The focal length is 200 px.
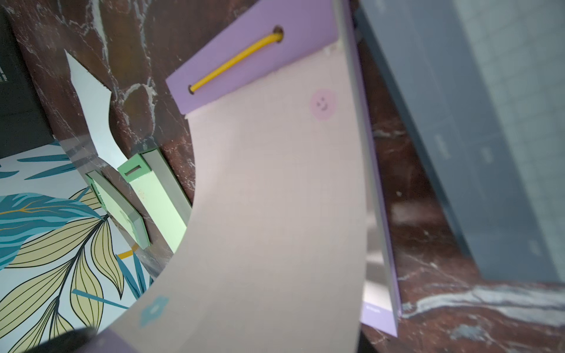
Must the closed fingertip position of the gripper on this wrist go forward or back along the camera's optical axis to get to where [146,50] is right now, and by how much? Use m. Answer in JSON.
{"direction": "forward", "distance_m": 0.041}

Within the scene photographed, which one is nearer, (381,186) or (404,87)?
(404,87)

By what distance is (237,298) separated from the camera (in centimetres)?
7.2

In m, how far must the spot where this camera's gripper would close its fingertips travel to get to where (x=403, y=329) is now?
0.080

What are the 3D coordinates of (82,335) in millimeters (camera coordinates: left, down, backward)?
(68, 52, -69)

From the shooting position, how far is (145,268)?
1.920 feet

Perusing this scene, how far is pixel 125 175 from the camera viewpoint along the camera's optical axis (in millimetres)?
227

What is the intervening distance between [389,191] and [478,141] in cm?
3.5

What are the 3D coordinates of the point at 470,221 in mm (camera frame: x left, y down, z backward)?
(-60, 14, -61)

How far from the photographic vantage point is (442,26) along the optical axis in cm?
4.7

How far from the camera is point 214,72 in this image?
0.084 meters

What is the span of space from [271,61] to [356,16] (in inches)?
1.21

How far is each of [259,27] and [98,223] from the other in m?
0.751

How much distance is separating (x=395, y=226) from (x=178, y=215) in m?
0.183

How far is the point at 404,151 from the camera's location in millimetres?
74

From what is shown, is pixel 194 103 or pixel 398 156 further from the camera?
pixel 194 103

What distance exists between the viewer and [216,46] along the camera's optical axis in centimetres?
7.9

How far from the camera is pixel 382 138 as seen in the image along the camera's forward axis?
76 mm

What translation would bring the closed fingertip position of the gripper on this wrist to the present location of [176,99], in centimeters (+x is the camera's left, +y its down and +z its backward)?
(5.7, -8.9, -1.5)

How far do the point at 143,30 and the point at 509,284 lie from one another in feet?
0.725

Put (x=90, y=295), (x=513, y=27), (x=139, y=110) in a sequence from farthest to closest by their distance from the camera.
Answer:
(x=90, y=295) → (x=139, y=110) → (x=513, y=27)

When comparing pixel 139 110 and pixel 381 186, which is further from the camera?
pixel 139 110

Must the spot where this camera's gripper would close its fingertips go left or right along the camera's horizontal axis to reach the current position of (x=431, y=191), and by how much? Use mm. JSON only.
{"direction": "right", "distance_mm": 58}

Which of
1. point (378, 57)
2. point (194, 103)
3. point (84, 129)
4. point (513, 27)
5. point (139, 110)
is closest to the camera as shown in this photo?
point (513, 27)

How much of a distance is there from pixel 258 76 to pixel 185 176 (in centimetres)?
13.9

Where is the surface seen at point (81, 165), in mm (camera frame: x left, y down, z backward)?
(461, -17, -465)

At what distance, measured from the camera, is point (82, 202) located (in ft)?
1.843
